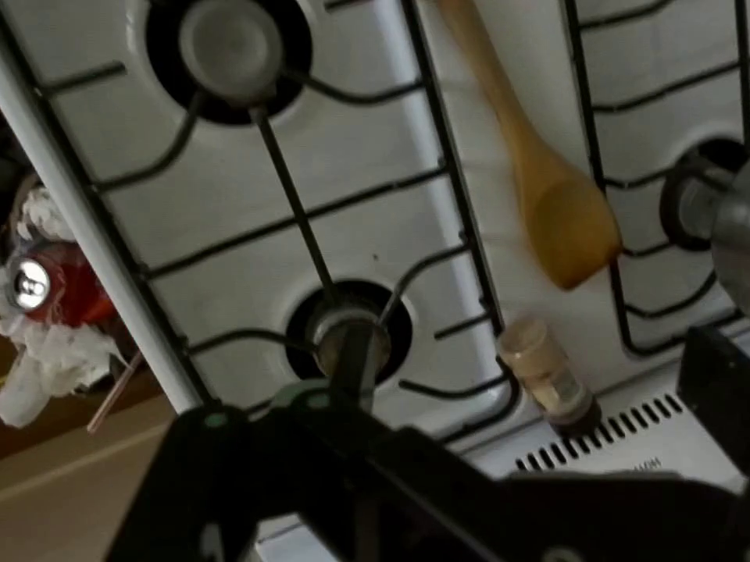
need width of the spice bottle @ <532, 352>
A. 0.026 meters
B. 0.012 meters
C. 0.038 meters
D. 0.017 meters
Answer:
C
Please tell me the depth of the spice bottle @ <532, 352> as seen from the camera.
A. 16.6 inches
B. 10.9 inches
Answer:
A
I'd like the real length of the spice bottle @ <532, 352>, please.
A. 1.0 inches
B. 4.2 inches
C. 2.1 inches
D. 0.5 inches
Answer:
B
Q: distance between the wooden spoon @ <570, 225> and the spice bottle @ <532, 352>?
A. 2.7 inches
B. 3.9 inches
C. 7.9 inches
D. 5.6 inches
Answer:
B
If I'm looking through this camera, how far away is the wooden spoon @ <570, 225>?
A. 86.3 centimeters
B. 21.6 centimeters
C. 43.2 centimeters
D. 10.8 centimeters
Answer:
C
